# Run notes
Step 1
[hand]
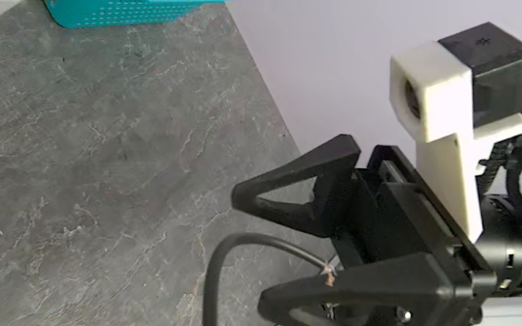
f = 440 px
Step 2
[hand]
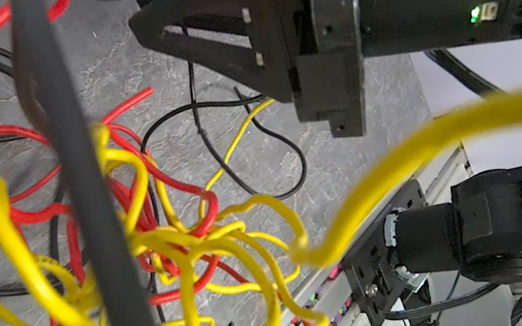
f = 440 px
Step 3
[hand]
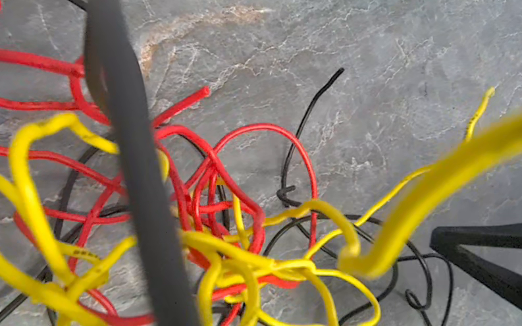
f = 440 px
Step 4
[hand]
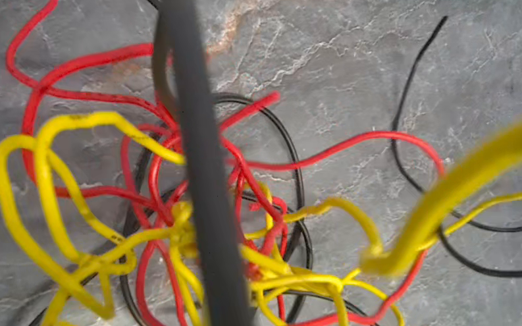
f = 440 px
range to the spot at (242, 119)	227 mm
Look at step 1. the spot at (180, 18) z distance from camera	638 mm
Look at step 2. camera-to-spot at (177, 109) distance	310 mm
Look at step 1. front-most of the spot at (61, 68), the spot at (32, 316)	the spot at (32, 316)
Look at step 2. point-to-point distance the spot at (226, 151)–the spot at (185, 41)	142 mm
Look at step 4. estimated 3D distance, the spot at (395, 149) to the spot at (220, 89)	124 mm
